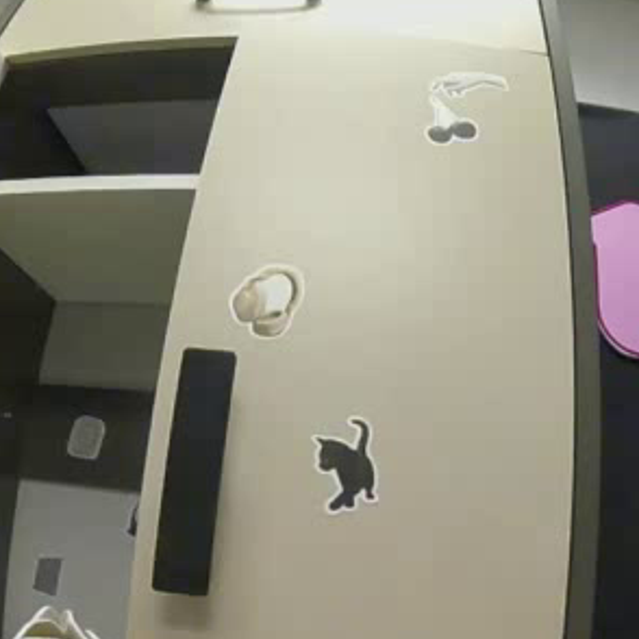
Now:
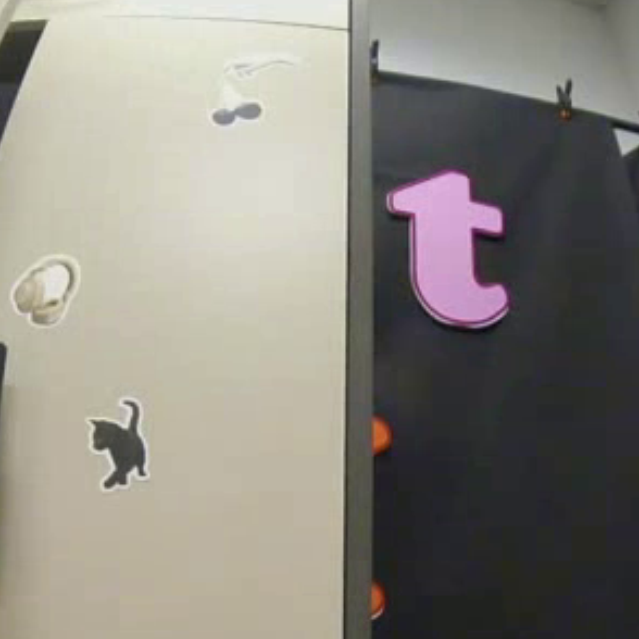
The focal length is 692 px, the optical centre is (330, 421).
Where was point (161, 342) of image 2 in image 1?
[389, 360]
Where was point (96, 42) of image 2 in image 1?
[296, 59]
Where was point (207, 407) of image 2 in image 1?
[433, 427]
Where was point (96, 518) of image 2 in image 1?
[319, 540]
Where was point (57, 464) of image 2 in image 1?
[280, 483]
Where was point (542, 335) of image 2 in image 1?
out of view
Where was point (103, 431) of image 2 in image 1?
[329, 450]
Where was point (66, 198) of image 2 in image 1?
[281, 212]
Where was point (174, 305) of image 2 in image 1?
[401, 323]
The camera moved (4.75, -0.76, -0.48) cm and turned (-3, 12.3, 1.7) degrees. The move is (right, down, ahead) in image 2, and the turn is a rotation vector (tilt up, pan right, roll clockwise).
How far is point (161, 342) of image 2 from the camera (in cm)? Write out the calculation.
Match in image 1: (389, 360)
Lens distortion: too large to triangulate
Depth by eye ≈ 40.7 cm
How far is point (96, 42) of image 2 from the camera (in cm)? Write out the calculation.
Match in image 1: (296, 59)
Lens distortion: too large to triangulate
Depth by eye ≈ 45.4 cm
